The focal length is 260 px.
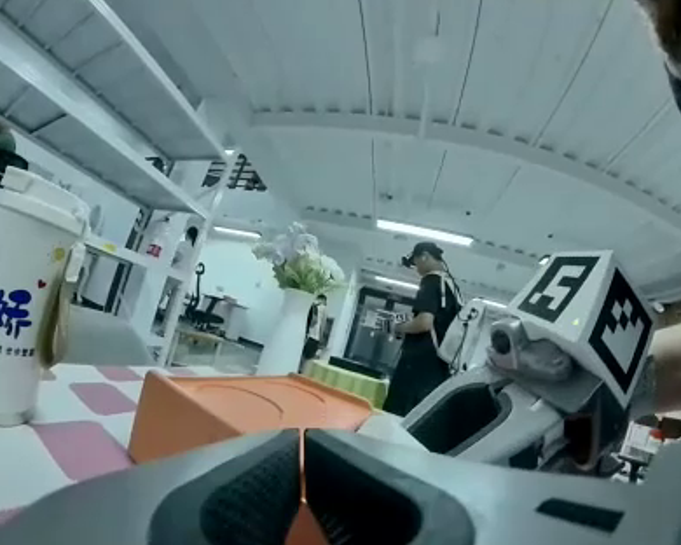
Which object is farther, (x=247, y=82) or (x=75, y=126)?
(x=247, y=82)

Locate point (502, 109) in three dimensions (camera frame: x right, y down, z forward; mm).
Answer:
(1306, -1302, 1837)

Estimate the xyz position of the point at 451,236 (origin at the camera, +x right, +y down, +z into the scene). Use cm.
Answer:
(136.3, -45.0, 320.4)

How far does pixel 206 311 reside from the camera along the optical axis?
351.8cm

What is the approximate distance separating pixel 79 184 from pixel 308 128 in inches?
163.01

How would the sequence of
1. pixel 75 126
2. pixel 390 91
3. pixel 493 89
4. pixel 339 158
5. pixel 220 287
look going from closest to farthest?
pixel 75 126 < pixel 493 89 < pixel 390 91 < pixel 339 158 < pixel 220 287

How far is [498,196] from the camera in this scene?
285.7 cm

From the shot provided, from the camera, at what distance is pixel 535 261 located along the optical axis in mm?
3810

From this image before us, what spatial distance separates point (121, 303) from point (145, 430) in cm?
188.4

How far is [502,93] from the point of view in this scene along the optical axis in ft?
5.60

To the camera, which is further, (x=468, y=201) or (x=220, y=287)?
(x=220, y=287)

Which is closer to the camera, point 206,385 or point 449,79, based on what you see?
point 206,385

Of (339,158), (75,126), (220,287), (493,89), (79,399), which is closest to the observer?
(79,399)

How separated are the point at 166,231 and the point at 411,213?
3.17m

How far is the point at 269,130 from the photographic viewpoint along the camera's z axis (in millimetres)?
2437

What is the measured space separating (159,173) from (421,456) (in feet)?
4.90

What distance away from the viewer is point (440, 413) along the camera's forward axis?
188 mm

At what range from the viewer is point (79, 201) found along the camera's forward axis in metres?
0.14

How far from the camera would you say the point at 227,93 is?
205.9 centimetres

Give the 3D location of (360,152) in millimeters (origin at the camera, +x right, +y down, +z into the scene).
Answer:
(240, -1308, 2813)

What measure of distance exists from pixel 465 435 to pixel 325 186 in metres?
3.71

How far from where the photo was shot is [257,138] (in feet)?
8.88

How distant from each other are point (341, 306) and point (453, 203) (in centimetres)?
258.6
